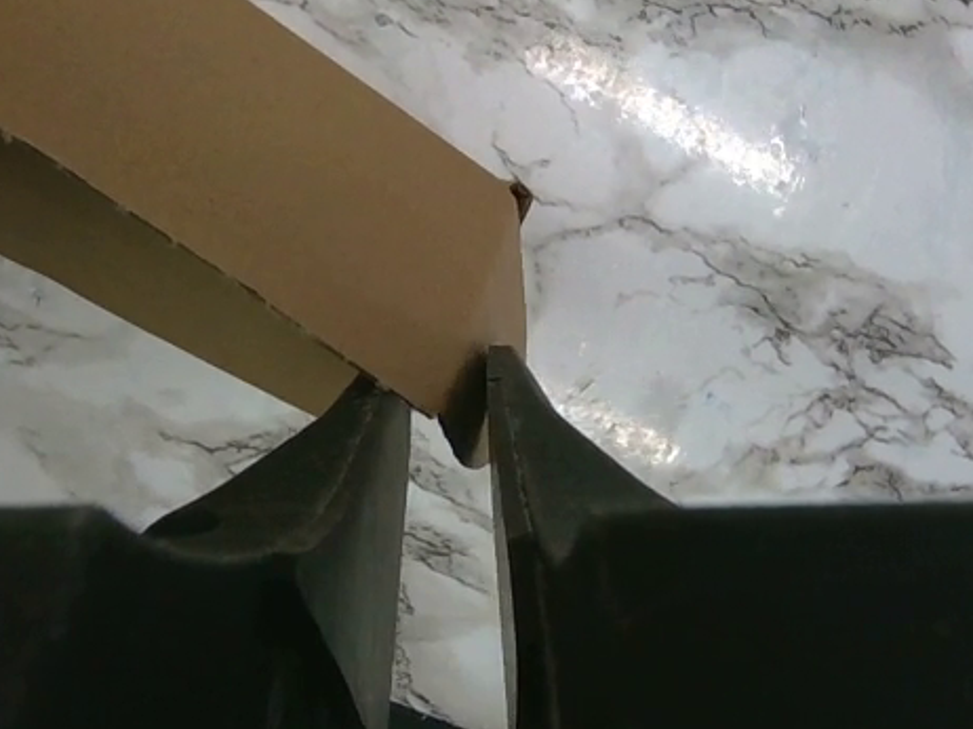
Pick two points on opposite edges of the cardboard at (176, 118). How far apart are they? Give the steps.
Physical size ≈ 6.7 cm
Endpoints: (78, 291), (244, 1)
Size in pixels = √((244 − 78)² + (291 − 1)²) = 334 px
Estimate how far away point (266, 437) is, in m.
0.277
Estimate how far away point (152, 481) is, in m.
0.277
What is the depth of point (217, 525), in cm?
7.4
